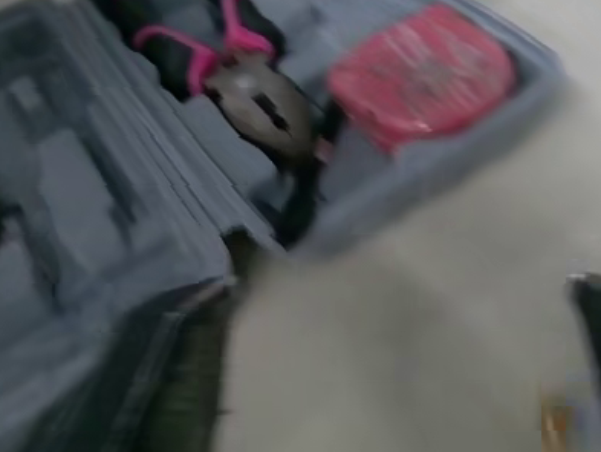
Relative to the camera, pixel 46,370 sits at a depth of 18.1 cm.
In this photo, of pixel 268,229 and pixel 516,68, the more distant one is pixel 516,68.
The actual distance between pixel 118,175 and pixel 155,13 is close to 9.1 cm.
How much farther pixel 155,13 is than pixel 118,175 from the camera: 5.1 cm.
